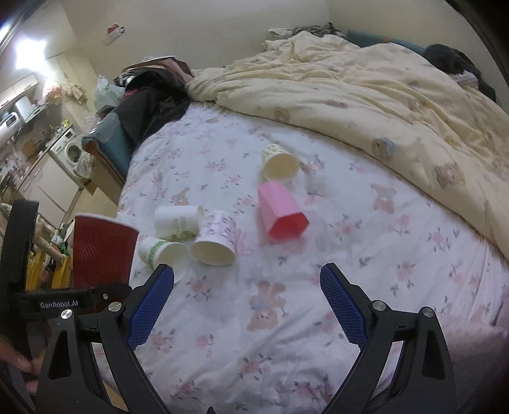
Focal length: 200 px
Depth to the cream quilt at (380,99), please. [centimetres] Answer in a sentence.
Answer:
The depth of the cream quilt at (380,99) is 37.9 cm.
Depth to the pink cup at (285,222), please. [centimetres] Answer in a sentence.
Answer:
The depth of the pink cup at (285,222) is 27.7 cm.
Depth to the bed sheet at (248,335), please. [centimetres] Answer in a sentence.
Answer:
The depth of the bed sheet at (248,335) is 22.7 cm.
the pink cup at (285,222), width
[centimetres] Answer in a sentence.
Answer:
The pink cup at (285,222) measures 5.8 cm across.
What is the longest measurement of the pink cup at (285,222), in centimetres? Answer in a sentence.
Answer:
The maximum extent of the pink cup at (285,222) is roughly 10.5 cm.
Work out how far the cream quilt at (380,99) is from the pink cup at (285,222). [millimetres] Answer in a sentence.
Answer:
The distance separating the cream quilt at (380,99) and the pink cup at (285,222) is roughly 463 mm.
